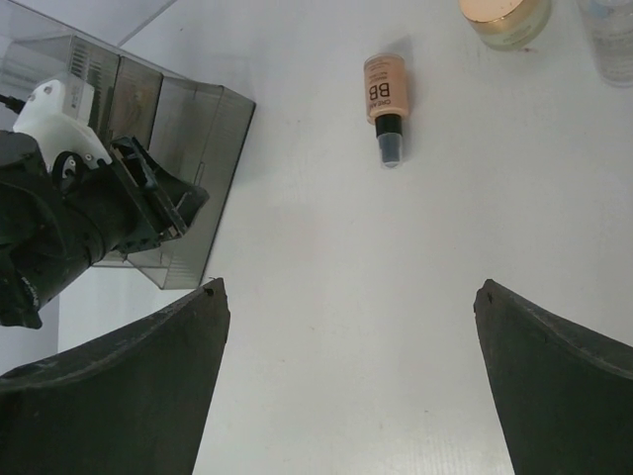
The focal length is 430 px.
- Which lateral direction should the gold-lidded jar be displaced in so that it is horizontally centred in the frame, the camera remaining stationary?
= left
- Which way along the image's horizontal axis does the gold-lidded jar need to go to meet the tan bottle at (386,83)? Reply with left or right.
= left
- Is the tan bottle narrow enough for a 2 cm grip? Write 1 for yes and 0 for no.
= 0
